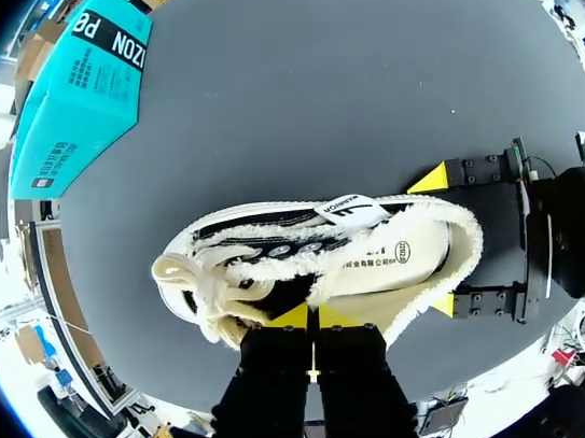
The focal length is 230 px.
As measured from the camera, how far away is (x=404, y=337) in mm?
176

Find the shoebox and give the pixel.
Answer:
(77, 89)

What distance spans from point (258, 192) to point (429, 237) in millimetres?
144

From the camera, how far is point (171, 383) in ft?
0.81

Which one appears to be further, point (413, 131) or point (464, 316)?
point (413, 131)

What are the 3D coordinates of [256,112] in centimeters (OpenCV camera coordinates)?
(-3.4, -9.8, 19.2)

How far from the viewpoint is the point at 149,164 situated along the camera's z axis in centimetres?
22.2

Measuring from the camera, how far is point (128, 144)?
230mm

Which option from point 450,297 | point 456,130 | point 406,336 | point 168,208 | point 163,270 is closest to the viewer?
point 163,270

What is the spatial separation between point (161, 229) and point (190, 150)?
91 millimetres

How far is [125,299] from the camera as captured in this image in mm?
248

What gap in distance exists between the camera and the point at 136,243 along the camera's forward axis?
0.23 metres

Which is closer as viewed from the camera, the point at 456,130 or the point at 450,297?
the point at 450,297

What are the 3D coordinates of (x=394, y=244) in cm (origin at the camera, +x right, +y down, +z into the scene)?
(7.3, 1.9, 15.2)

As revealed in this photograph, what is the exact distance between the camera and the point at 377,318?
4.62 inches

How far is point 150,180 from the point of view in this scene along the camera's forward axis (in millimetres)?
222

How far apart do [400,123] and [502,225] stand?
143 millimetres

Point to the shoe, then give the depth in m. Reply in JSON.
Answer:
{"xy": [323, 256], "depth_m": 0.105}
